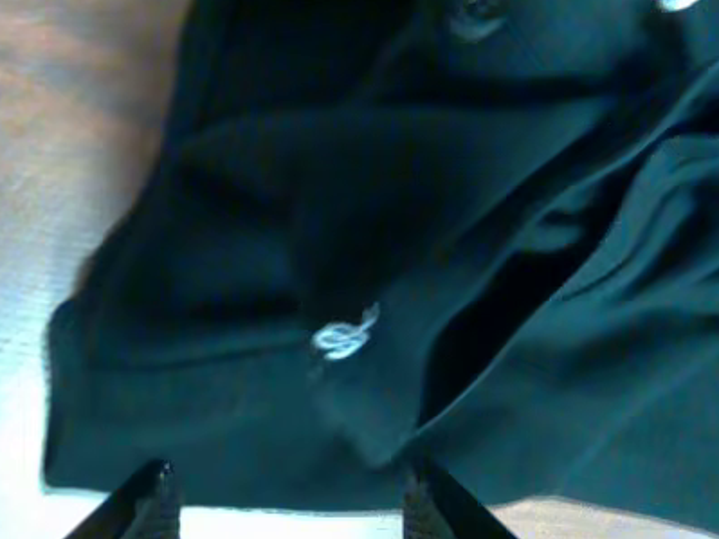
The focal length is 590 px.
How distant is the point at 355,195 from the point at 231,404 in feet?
0.212

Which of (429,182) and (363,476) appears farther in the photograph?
(363,476)

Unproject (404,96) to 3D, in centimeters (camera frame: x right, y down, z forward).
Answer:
(1.0, -4.2, 14.7)

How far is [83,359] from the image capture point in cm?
14.5

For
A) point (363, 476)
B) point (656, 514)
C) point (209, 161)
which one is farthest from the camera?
point (656, 514)

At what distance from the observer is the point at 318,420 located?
163mm

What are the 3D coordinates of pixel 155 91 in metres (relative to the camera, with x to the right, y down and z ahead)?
(-0.055, -0.048, 0.152)

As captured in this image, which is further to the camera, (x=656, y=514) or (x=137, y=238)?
(x=656, y=514)

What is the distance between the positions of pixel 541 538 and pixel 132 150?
18.5 cm

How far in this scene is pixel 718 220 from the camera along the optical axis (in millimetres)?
184

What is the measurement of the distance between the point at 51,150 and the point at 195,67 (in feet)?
0.146

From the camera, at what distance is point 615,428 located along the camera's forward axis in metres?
0.192

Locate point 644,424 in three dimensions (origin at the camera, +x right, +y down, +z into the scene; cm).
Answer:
(8.9, 4.9, 19.7)

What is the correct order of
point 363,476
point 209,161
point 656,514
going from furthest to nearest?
point 656,514 → point 363,476 → point 209,161

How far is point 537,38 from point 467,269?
60mm

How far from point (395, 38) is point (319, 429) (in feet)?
0.346

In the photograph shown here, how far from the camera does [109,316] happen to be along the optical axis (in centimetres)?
14.4

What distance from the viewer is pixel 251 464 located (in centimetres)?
16.4

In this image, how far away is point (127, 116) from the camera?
150 mm

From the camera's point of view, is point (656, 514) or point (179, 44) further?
point (656, 514)

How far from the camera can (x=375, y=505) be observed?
17.6cm

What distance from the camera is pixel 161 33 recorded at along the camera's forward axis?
15.0cm

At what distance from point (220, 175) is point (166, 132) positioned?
21mm
